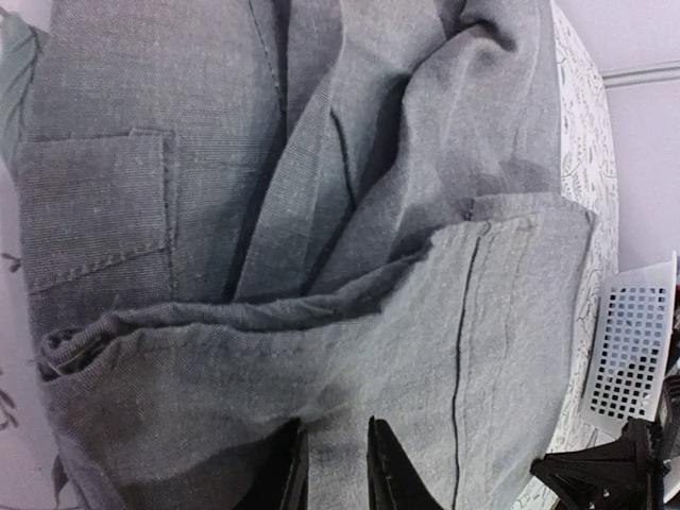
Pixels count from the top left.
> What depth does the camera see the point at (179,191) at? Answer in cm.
7.0
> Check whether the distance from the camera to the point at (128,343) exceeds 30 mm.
yes
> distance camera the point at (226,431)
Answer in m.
0.076
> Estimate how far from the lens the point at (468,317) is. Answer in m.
0.128
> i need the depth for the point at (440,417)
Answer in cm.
12.3
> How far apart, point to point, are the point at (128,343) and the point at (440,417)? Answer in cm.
11.0
